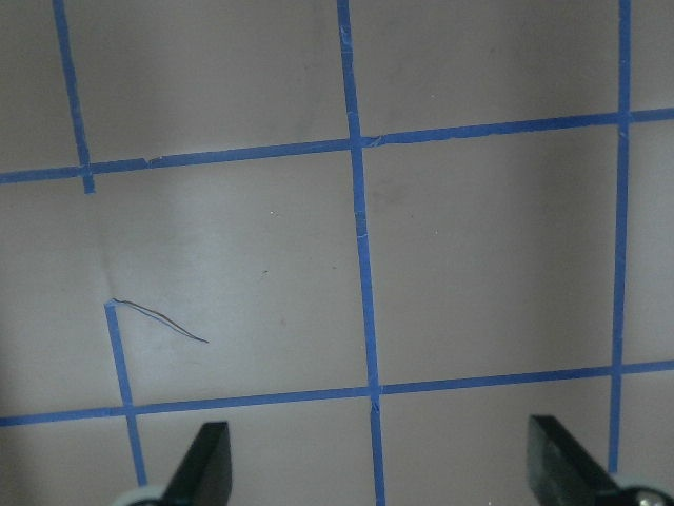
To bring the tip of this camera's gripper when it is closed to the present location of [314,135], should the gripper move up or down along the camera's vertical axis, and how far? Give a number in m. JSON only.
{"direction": "up", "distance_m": 0.162}

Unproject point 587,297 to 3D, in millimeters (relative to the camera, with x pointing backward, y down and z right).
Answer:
(-465, 43, 235)

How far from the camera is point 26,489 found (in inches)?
20.24

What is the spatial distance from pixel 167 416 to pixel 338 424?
0.566ft

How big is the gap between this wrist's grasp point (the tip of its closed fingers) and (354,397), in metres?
0.340

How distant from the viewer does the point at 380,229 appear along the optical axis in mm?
454

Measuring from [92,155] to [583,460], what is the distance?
1.482ft

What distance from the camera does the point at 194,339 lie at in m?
0.478

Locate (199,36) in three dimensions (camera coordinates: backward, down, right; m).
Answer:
(-0.421, -0.186, -0.120)

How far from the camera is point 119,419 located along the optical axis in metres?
0.496

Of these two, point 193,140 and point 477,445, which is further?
point 477,445

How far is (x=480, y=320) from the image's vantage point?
1.544ft

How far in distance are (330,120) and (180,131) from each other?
0.134 meters

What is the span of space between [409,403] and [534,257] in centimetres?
18.7

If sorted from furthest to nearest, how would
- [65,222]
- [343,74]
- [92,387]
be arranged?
[92,387] → [65,222] → [343,74]

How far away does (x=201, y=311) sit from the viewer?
0.472 metres

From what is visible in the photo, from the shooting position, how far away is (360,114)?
433 millimetres

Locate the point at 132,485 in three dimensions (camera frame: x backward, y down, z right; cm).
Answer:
(-51.2, 24.3, -21.7)

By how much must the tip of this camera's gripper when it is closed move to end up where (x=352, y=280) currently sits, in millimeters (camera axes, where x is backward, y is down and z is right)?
(-304, -31, 1)

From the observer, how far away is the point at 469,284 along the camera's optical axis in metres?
0.464

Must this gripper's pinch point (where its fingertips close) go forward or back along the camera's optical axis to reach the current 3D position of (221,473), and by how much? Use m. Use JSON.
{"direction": "back", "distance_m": 0.025}

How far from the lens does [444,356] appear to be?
18.85 inches

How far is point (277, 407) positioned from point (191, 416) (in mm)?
88

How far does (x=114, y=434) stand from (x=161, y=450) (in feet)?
0.166

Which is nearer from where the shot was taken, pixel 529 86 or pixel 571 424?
pixel 529 86

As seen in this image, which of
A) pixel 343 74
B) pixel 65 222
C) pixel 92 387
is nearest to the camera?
pixel 343 74
